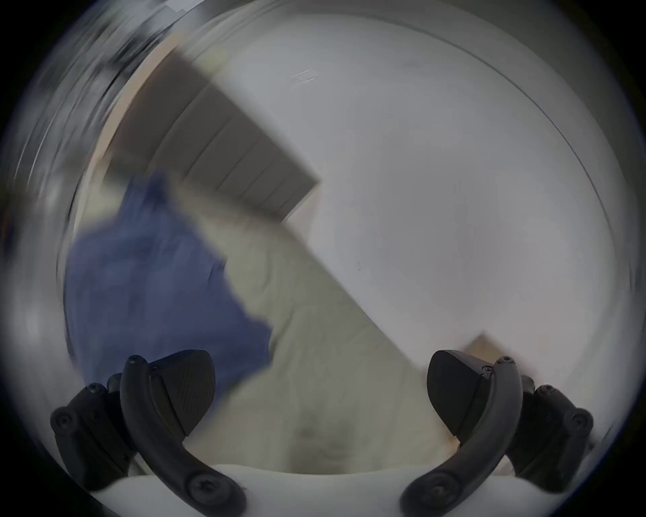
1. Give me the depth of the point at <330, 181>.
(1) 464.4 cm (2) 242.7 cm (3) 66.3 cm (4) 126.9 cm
(4) 126.9 cm
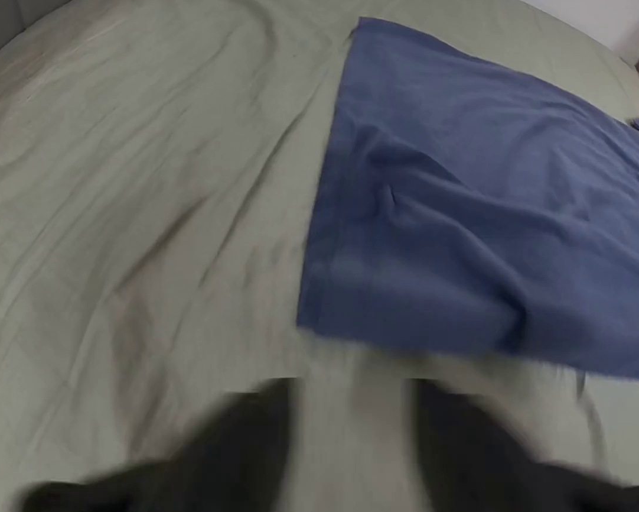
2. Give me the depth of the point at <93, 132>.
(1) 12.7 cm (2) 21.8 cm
(2) 21.8 cm
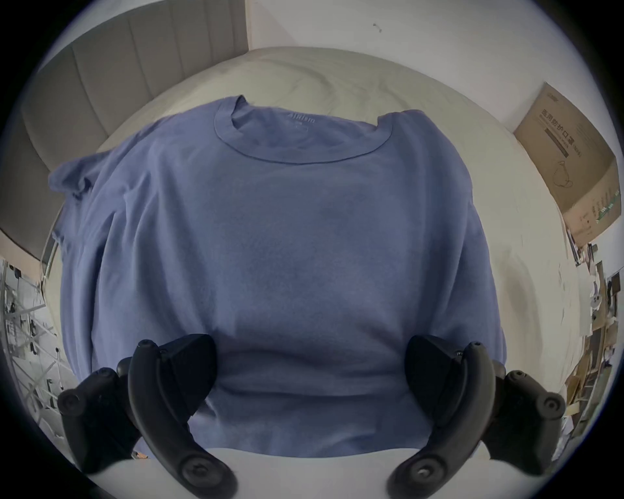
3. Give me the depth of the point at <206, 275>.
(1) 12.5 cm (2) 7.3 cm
(1) 12.5 cm
